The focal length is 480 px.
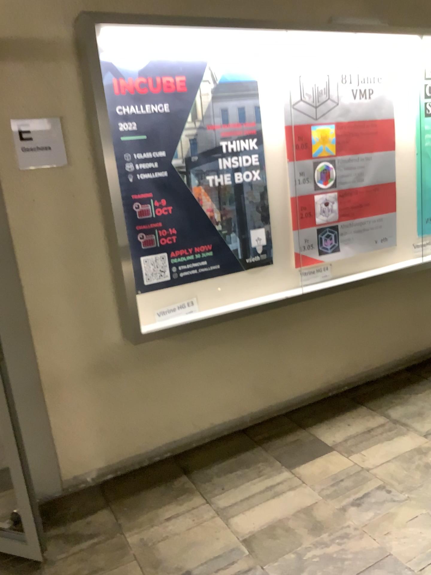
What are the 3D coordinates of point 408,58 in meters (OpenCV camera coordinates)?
(1.21, -1.39, 3.01)

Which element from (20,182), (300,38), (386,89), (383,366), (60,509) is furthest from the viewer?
(383,366)

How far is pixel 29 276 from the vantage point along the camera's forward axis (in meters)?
2.22

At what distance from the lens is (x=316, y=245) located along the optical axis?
115 inches

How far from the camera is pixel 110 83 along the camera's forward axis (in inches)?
87.0

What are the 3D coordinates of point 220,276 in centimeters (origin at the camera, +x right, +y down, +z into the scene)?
(3, -3, 265)

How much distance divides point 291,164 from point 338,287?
33.3 inches

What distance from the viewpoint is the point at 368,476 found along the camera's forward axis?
2338 millimetres

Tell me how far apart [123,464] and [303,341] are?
1294 millimetres

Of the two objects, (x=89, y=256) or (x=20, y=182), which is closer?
(x=20, y=182)

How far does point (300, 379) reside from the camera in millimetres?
3080

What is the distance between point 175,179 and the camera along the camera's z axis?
2.45 meters

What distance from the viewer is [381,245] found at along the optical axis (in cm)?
317

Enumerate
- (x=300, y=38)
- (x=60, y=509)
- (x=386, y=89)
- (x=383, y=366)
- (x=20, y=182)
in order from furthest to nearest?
(x=383, y=366)
(x=386, y=89)
(x=300, y=38)
(x=60, y=509)
(x=20, y=182)

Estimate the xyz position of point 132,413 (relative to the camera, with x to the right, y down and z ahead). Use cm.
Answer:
(-44, 71, 257)

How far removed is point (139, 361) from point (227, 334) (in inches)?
21.0

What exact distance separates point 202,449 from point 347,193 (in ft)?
5.75

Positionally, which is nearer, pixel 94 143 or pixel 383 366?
pixel 94 143

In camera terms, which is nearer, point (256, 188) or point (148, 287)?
point (148, 287)

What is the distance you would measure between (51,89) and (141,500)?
1.96 metres

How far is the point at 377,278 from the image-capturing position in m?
3.25

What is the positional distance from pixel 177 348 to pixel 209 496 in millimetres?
764

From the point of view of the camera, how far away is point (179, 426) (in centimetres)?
273
